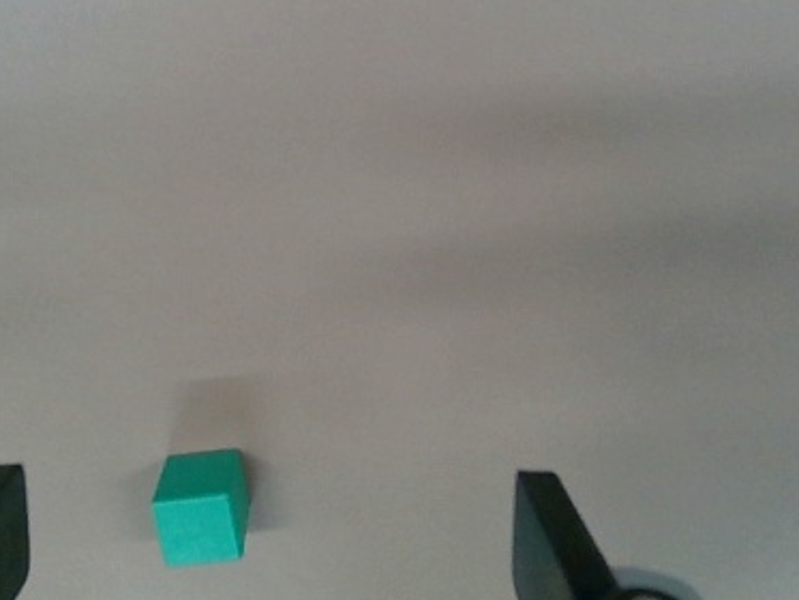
the green cube at 204,502 grip opening (centimeters) = 6
the green cube at 204,502 depth from viewpoint (centimeters) = 50
